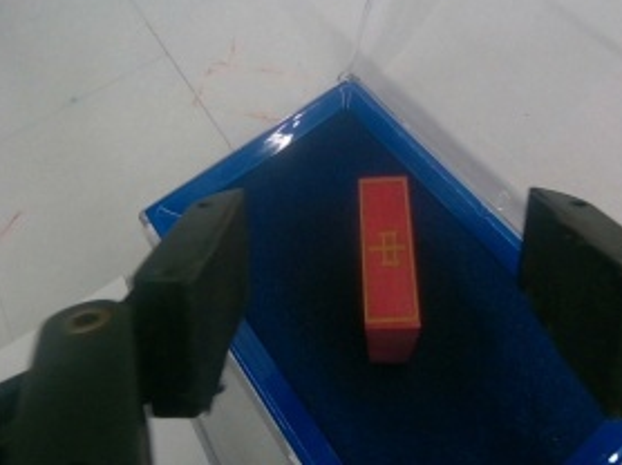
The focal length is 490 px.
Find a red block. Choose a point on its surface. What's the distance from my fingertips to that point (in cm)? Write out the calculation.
Where the fingertips would meet: at (379, 224), depth ≈ 11.2 cm
Red block: at (388, 264), depth ≈ 9.1 cm
Forward = object depth − fingertip depth = 9.1 − 11.2 = -2.1 cm
Right of the fingertips ≈ 0.0 cm
Down from the fingertips ≈ 0.6 cm
Straight-line distance = √(forward² + right² + down²) = √((-2.1)² + 0.0² + 0.6²) = 2.2 cm
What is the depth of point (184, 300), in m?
0.067
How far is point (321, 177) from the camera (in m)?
0.153
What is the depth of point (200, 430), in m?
0.135
